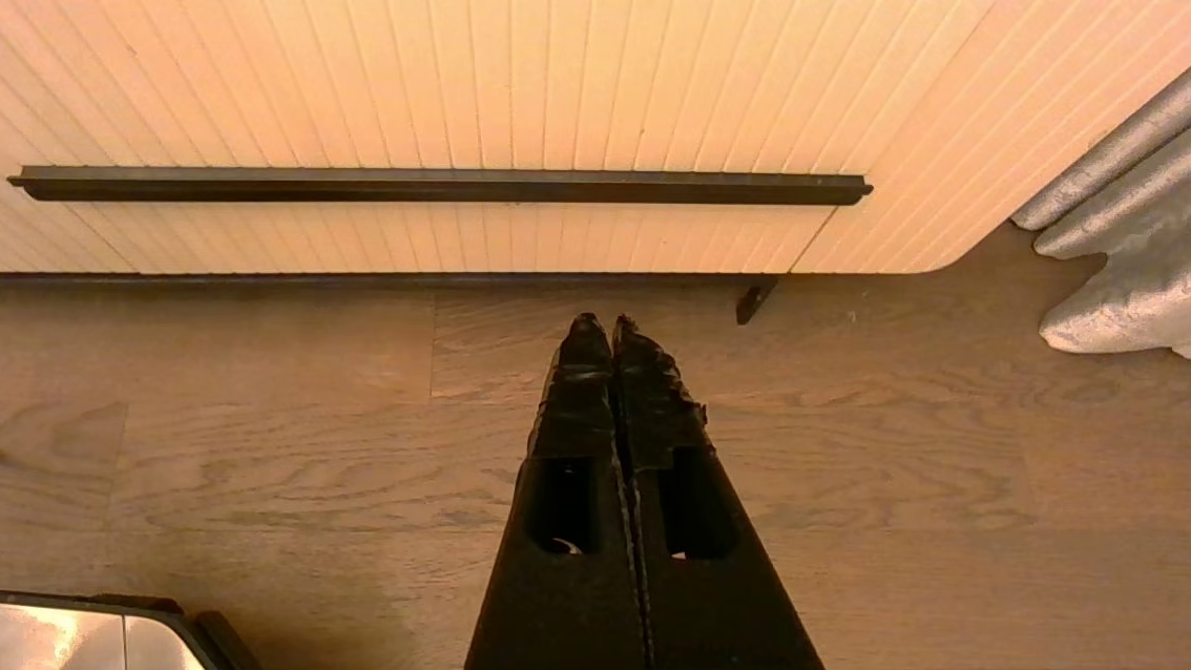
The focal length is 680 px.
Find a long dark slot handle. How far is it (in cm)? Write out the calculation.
Location: (436, 186)
Edge pixels: (12, 183), (873, 188)
Size in pixels = √((873 - 12)² + (188 - 183)²) = 861 px
Physical size ≈ 66.1 cm
Distance = focal length · physical size / size in pixels = 680 · 66.1 / 861 = 52.2 cm
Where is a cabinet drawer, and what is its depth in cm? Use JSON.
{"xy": [459, 106], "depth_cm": 44.9}
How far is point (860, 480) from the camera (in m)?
0.72
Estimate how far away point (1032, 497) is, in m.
0.72
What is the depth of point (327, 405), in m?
0.78
